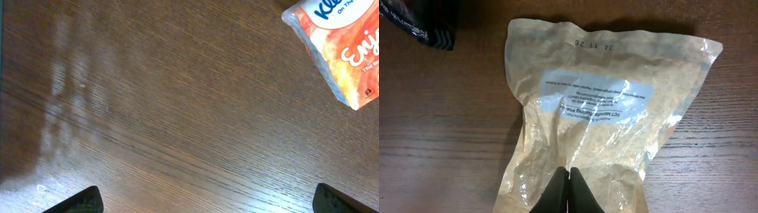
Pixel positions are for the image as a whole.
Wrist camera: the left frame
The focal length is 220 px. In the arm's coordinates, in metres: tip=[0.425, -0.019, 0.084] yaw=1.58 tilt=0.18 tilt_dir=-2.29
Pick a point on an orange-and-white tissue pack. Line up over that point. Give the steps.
Orange-and-white tissue pack: pixel (356, 46)
Going straight down, the gripper lands at: (223, 124)
Offset right in the picture ≈ 0.075 m
Offset up in the picture ≈ 0.063 m
Picture right, in the arm's axes = (cos(yaw), sin(yaw)) = (cos(1.58), sin(1.58)) = (-0.009, 1.000)
Picture up, in the arm's axes = (-sin(yaw), cos(yaw)) = (-1.000, -0.009)
Move = offset right × picture right + offset up × picture up = 0.075 × (-0.009, 1.000) + 0.063 × (-1.000, -0.009) = (-0.064, 0.074) m
New position = tip + move = (0.425, -0.019) + (-0.064, 0.074) = (0.361, 0.055) m
Distance to move = √((-0.064)² + 0.074²) = 0.098 m
Lined up before the move (within 0.02 m)? 0.098 ≥ 0.02, so no
